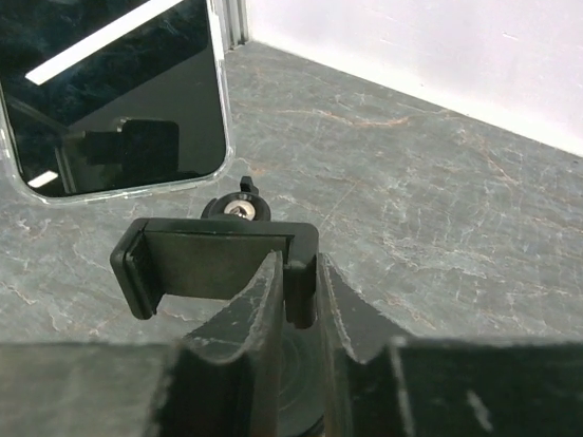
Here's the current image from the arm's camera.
**how far is it the spot at (545, 48) to the spot at (210, 127)
I need it in m.**
0.492 m

**Please report the distance between the lens and the spot at (210, 127). I need it in m.**
0.152 m

**Is the camera more than 0.2 m away from the spot at (265, 122)? True or false?**
True

**Estimate the camera's range to the spot at (453, 121). I need it in m.**
0.538 m

**What depth would a depth sensor at the camera report for the spot at (333, 158)? I need it in m.**
0.489 m

**Is it the spot at (545, 48) or the spot at (204, 174) that's farther from the camera?**
The spot at (545, 48)

**The spot at (451, 80) closer than 0.8 m to the lens? True or false?**
True

**Roughly how far is the spot at (451, 80) from the spot at (204, 174) in the actual scene? I need it in m.**
0.519 m

